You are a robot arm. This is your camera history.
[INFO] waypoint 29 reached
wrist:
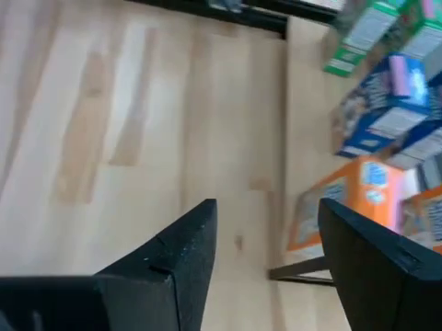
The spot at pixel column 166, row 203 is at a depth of 36.4 centimetres.
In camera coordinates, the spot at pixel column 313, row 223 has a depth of 29.1 centimetres.
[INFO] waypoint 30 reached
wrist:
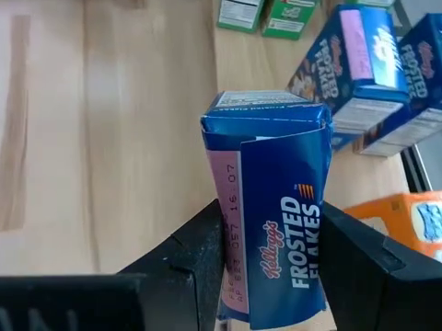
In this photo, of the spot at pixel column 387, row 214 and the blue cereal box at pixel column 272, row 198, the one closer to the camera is the blue cereal box at pixel column 272, row 198.
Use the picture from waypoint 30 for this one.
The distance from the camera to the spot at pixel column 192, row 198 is 31.2 centimetres.
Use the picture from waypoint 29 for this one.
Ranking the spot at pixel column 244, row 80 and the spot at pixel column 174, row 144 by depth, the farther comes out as the spot at pixel column 244, row 80.
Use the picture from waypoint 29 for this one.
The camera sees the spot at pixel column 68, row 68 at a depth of 41.0 centimetres.
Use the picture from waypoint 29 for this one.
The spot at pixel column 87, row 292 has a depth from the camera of 3.6 centimetres.
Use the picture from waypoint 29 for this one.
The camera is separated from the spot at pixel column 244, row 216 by 37.6 centimetres.
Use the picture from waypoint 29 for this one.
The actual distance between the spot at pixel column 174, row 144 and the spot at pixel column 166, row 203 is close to 7.9 centimetres.
